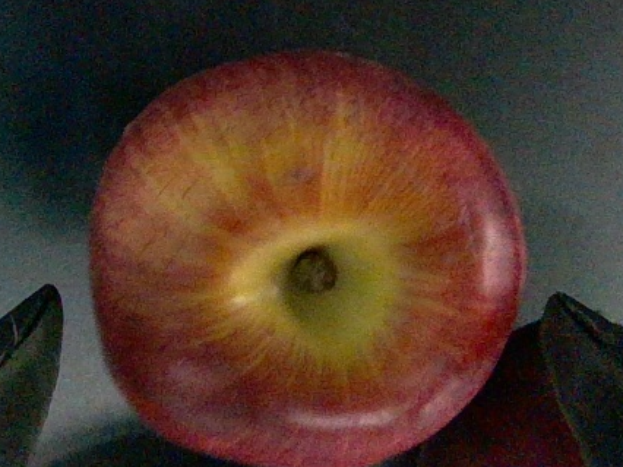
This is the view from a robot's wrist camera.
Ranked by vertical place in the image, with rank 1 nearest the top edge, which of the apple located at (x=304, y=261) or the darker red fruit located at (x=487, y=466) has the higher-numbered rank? the darker red fruit
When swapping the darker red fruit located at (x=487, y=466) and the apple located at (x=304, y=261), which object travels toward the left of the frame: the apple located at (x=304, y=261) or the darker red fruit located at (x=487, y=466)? the darker red fruit
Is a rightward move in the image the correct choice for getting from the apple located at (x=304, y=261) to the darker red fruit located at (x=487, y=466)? yes
